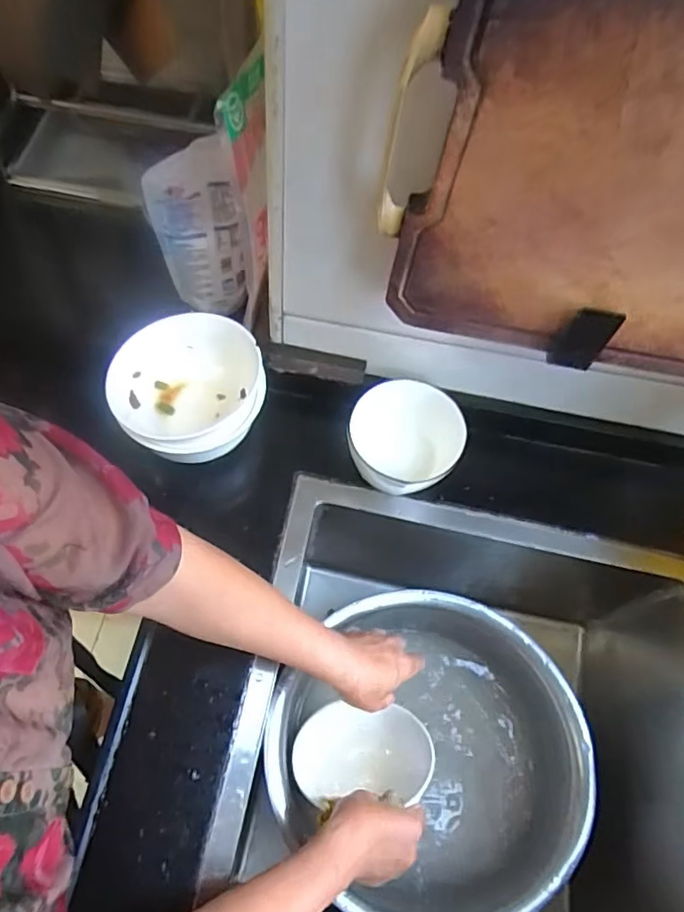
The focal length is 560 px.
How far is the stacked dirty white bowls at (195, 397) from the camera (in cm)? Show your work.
Opposite edges: (104, 387), (266, 387)
True span: about 16.3 cm
Apparent span = 266 - 104 = 162 px
Distance from the camera = focal length * true span / apparent span = 560 * 16.3 / 162 = 56.3 cm
